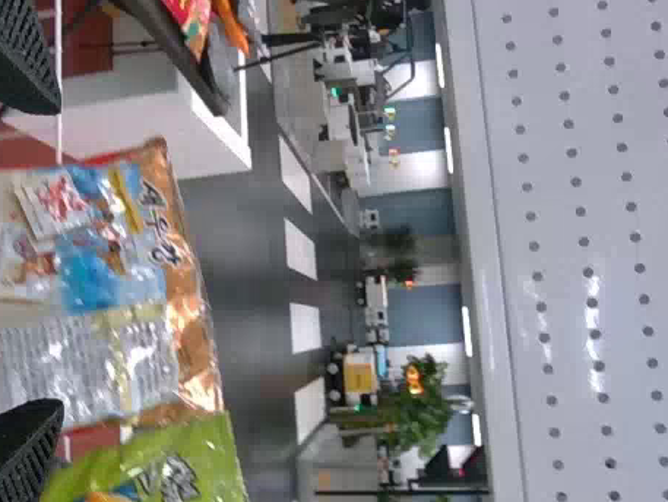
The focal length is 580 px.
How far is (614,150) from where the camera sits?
312mm

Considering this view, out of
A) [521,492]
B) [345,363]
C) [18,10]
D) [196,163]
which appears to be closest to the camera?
[18,10]

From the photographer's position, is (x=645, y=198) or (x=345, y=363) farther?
(x=345, y=363)

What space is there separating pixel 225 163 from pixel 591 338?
216.0 centimetres

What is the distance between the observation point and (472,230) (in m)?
0.313

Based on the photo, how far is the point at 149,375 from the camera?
301 millimetres

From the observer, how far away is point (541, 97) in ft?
1.048

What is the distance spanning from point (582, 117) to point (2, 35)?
0.932 ft

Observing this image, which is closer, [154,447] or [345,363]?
[154,447]

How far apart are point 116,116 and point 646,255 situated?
68.64 inches

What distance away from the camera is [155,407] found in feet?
1.003

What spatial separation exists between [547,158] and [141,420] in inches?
10.19

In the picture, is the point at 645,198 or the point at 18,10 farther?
the point at 645,198

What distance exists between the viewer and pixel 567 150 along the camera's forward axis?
1.032ft

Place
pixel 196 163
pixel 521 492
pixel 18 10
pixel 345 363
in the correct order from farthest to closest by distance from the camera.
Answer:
pixel 345 363
pixel 196 163
pixel 521 492
pixel 18 10

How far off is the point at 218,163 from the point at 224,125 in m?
0.277

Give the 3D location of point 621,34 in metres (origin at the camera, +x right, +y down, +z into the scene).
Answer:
(0.154, -0.116, 0.319)

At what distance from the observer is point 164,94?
5.454ft

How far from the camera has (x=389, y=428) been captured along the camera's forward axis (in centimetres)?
674.1

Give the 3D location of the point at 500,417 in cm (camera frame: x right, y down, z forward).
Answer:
(8.3, 8.4, 29.5)

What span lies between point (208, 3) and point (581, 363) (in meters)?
1.326

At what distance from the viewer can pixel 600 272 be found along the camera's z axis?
30.4cm

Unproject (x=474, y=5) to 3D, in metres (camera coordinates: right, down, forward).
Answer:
(0.078, -0.138, 0.329)
